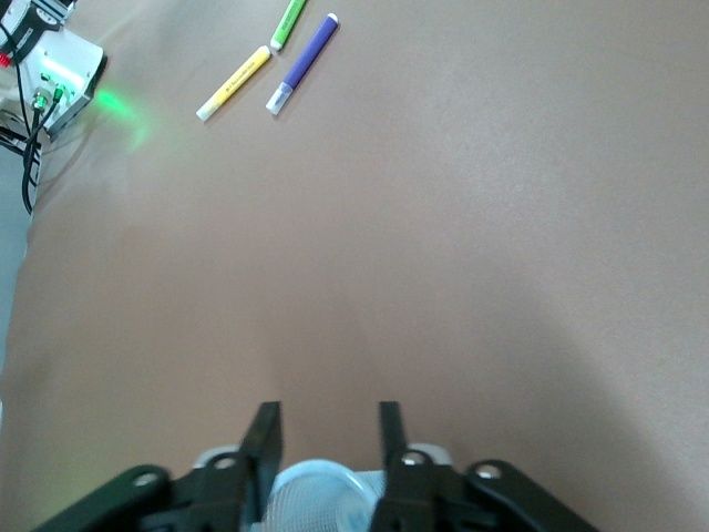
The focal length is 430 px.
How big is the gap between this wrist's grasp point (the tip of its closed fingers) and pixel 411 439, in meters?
0.135

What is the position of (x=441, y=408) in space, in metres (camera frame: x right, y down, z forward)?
(0.054, 0.091, 0.276)

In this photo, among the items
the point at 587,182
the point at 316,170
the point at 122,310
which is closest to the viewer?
the point at 587,182

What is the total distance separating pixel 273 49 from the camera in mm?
565

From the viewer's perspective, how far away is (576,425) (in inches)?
9.15

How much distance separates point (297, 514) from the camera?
0.234 meters

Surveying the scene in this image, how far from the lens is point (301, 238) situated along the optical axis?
0.404 metres

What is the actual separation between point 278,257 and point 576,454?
11.37 inches

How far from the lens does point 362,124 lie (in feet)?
1.361

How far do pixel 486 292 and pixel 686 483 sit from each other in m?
0.140

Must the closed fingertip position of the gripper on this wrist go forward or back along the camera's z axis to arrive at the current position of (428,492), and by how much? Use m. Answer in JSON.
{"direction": "back", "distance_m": 0.063}

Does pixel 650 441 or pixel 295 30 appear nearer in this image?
pixel 650 441

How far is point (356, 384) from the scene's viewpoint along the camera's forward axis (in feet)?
1.039

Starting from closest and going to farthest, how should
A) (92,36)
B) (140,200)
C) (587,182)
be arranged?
1. (587,182)
2. (140,200)
3. (92,36)

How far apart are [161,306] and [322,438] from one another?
280mm

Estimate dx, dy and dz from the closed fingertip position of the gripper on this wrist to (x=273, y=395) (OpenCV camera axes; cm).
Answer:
(-5.9, 4.6, 19.2)

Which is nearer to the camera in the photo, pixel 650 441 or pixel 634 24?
pixel 650 441

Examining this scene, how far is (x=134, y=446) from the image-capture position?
0.432 meters

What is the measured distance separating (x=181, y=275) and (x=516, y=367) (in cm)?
38.5

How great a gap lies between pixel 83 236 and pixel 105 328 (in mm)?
229

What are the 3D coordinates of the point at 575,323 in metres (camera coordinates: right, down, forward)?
(0.128, 0.033, 0.251)

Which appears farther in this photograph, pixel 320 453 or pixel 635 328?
pixel 320 453

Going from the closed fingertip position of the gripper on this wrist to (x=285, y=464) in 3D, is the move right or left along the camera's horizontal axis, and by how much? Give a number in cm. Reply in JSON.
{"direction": "left", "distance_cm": 4.4}

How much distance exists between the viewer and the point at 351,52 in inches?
18.41

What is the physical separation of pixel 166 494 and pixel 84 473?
46.2 cm

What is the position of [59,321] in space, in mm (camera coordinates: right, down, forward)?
(-440, 80, 627)

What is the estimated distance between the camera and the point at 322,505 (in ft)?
0.793
